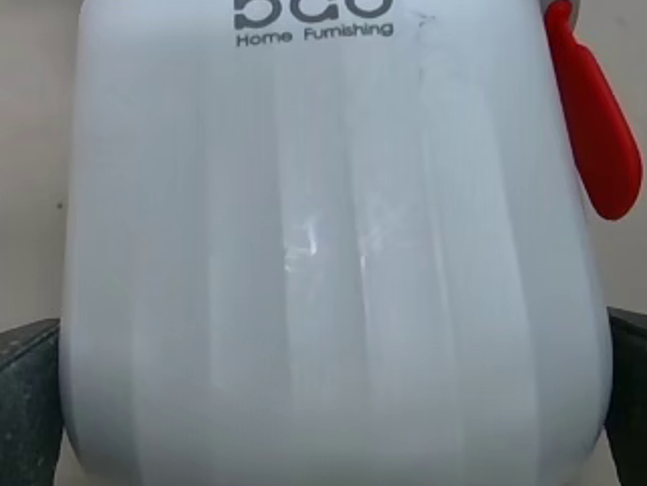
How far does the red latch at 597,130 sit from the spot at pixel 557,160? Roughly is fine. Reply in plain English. The actual distance between the spot at pixel 557,160 and the red latch at 597,130 is close to 2 cm.
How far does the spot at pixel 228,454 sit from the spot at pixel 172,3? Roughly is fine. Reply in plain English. The actual distance between the spot at pixel 172,3 and the spot at pixel 228,454 is close to 6 cm.
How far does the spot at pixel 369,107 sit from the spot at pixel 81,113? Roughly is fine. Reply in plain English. The actual distance between the spot at pixel 81,113 and the spot at pixel 369,107 is close to 4 cm.
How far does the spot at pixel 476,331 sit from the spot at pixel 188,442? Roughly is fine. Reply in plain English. The actual distance between the spot at pixel 188,442 and the spot at pixel 476,331 is close to 3 cm.
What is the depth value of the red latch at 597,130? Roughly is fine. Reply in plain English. From the lens, the red latch at 597,130 is about 11 cm away.
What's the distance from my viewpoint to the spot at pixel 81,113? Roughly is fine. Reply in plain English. Seen from the camera, the spot at pixel 81,113 lies at a depth of 10 cm.
